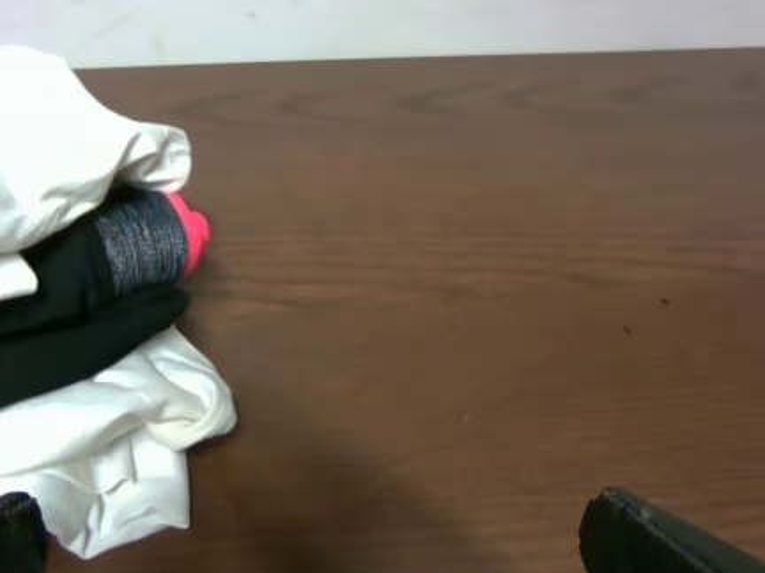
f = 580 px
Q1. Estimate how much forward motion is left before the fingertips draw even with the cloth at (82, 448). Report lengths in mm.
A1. About 96 mm

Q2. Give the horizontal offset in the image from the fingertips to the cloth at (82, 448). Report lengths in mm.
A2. 85 mm to the left

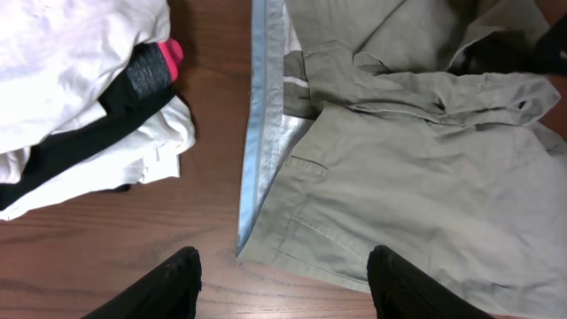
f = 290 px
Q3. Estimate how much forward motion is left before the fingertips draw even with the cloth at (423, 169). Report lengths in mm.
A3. About 261 mm

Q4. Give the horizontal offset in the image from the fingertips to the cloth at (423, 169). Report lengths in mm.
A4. 180 mm to the right

